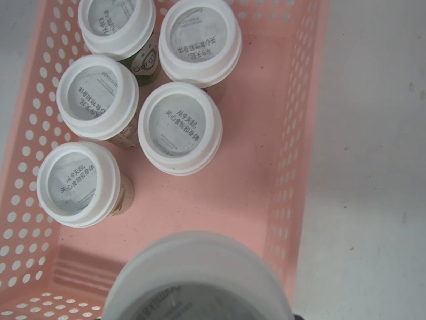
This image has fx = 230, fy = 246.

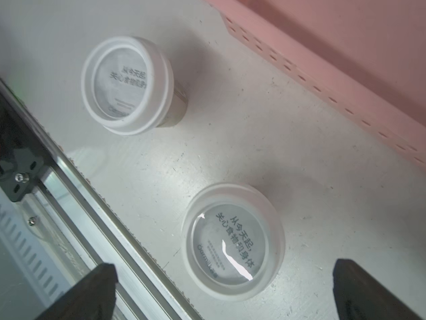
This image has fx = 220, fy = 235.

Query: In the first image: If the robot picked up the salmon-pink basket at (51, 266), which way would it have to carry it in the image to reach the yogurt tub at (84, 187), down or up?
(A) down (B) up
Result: B
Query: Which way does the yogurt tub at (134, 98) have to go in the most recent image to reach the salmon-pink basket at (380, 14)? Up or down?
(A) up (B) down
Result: A
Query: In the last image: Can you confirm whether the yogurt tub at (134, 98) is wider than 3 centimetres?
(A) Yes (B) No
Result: A
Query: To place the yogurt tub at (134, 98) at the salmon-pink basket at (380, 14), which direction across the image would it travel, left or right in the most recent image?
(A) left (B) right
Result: B
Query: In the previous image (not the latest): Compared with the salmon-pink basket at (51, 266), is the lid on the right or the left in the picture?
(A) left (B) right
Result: B
